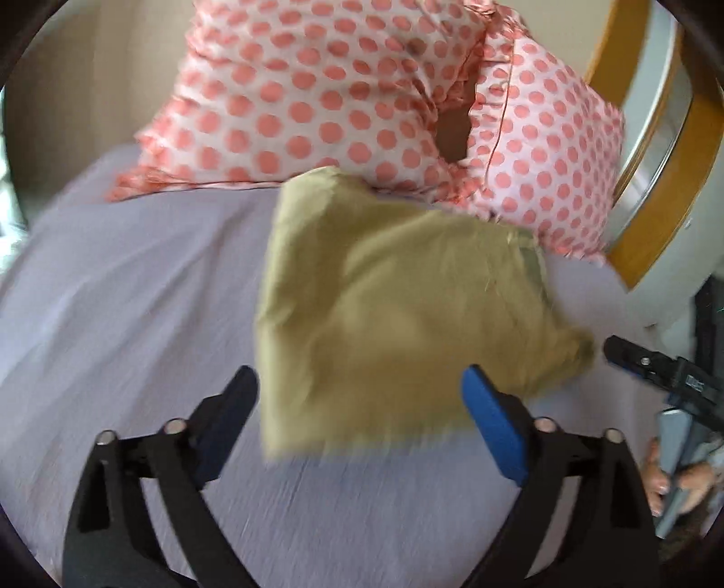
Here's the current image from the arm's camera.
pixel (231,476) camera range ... 11.9 cm
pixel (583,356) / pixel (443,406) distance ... 17.5 cm
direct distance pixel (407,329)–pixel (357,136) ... 24.1 cm
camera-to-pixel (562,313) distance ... 30.1 cm
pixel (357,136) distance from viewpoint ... 29.3 cm
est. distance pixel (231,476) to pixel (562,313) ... 39.4 cm
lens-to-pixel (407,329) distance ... 19.1 cm
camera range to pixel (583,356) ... 20.2 cm
